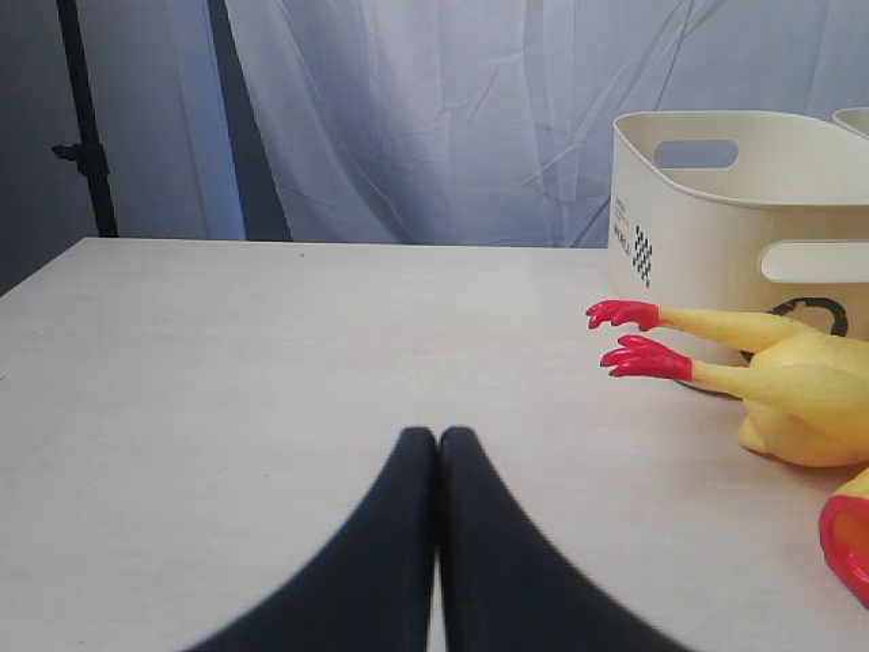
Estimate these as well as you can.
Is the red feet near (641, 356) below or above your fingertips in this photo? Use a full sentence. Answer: In the photo, the red feet near (641, 356) is above the fingertips.
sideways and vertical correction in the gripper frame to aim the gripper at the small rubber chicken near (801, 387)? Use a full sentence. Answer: The sideways and vertical offset from the gripper's axis to the small rubber chicken near (801, 387) is 191 millimeters right and 97 millimeters down.
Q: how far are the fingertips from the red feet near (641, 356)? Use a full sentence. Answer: The red feet near (641, 356) lies roughly 258 millimeters from the fingertips.
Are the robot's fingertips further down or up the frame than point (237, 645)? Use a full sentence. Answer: In the frame, the robot's fingertips appear further up.
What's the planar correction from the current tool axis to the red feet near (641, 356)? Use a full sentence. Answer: The in-plane displacement from the gripper axis to the red feet near (641, 356) amounts to 108 millimeters right and 82 millimeters down.
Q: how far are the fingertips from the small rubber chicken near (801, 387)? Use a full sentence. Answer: The small rubber chicken near (801, 387) lies roughly 302 millimeters from the fingertips.
